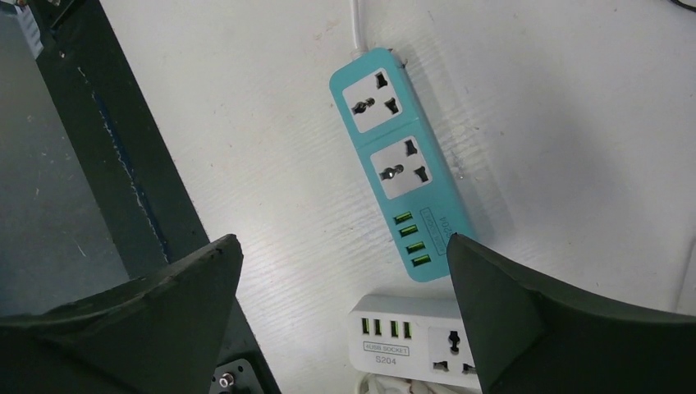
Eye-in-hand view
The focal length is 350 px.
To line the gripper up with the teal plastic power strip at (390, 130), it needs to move 1.2 inches right.
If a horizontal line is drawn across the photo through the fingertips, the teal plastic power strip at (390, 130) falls above it.
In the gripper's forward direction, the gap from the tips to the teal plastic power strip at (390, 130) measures 4.1 inches.
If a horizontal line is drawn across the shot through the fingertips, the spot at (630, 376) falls below it.
